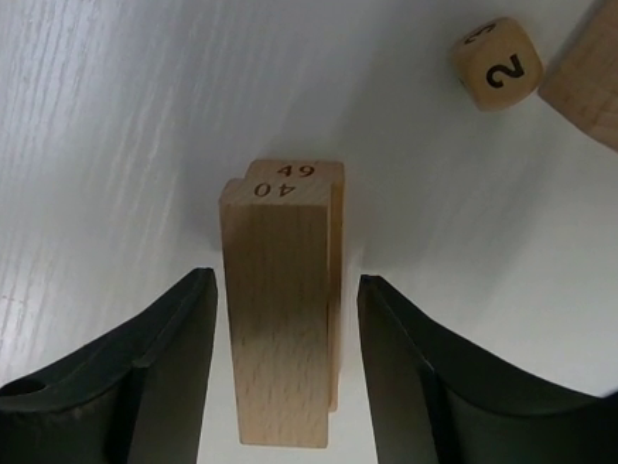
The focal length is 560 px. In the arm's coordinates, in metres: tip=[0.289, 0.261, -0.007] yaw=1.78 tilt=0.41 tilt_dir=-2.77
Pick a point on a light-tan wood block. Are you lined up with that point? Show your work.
Light-tan wood block: at (276, 221)
Going straight down, the gripper lands at: (281, 291)
Offset right in the image ~ 0.000 m
Offset up in the image ~ 0.030 m
Image right, in the arm's axes = (cos(yaw), sin(yaw)) = (cos(1.78), sin(1.78)) = (-0.208, 0.978)
Image up, in the arm's axes = (-sin(yaw), cos(yaw)) = (-0.978, -0.208)
Move = offset right * image right + offset up * image up = 0.000 * (-0.208, 0.978) + 0.030 * (-0.978, -0.208) = (-0.029, -0.006) m
Goal = tip + move = (0.289, 0.261) + (-0.029, -0.006) = (0.260, 0.255) m
Length of the move = sqrt((-0.029)**2 + (-0.006)**2) = 0.030 m
Lined up (within 0.02 m)? 0.030 >= 0.02, so no
